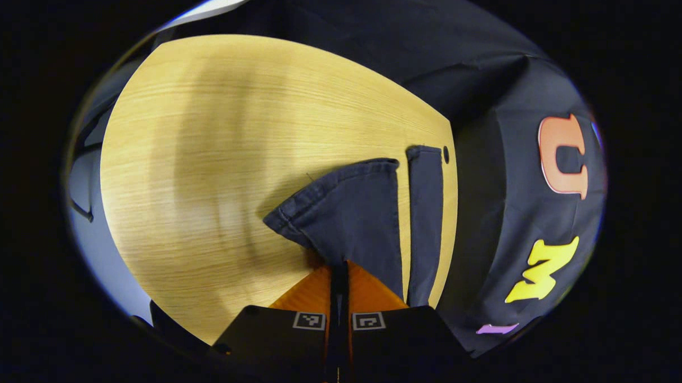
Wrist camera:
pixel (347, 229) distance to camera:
6.6in
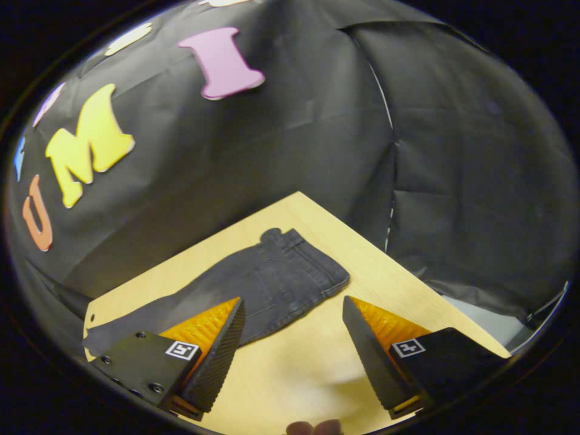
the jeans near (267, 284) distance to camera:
11.0in
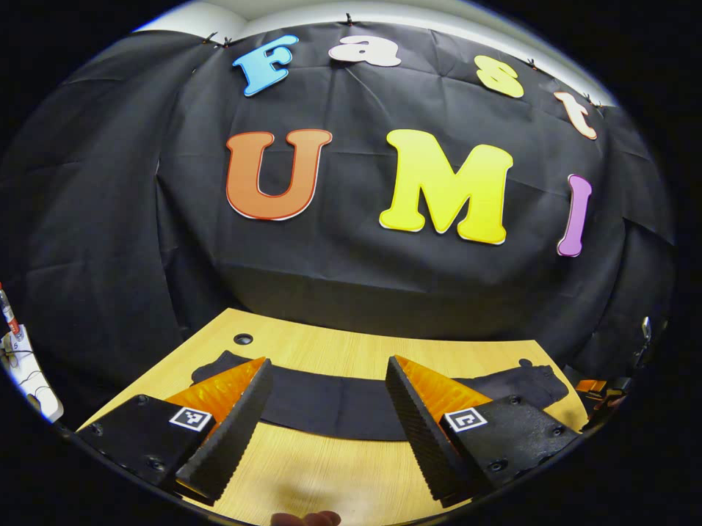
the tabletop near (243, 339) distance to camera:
22.2in
